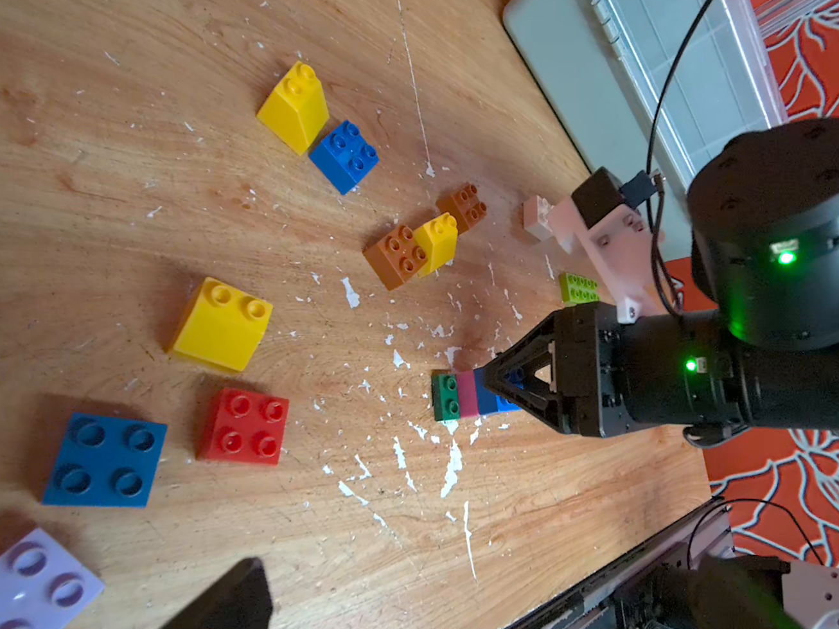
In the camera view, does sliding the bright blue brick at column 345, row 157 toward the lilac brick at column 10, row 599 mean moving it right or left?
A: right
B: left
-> B
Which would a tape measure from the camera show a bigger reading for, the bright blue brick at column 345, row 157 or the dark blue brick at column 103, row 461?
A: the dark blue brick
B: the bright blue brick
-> B
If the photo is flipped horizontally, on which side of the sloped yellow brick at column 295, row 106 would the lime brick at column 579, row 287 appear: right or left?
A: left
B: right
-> A
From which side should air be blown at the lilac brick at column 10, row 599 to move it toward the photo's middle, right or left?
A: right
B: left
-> B
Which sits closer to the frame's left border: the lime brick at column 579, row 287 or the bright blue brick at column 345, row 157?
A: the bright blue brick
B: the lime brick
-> A
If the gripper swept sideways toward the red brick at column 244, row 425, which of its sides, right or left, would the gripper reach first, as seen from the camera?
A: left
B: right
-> B
